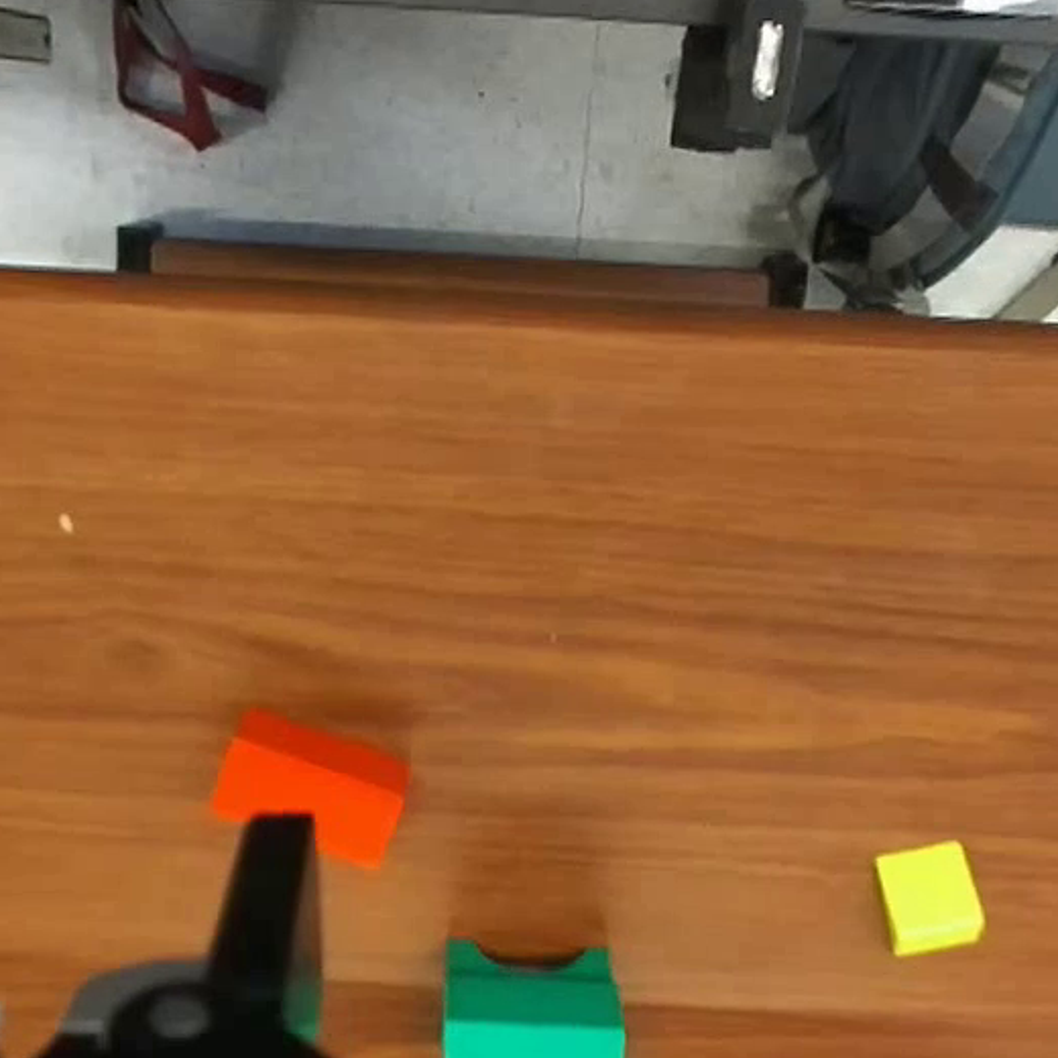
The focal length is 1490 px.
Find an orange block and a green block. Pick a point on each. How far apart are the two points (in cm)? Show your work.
Orange block: at (310, 784), depth ≈ 50.1 cm
Green block: at (532, 1048), depth ≈ 49.4 cm
Gap across the image ≈ 11.4 cm
Depth gap = 50.1 − 49.4 = 0.7 cm
Straight-line distance = √(gap across the image² + depth gap²) = √(11.4² + 0.7²) = 11.4 cm
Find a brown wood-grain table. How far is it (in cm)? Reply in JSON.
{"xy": [641, 471], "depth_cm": 48.1}
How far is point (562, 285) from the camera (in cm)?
107.7
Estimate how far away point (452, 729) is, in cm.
52.0
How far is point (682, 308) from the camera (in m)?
0.477
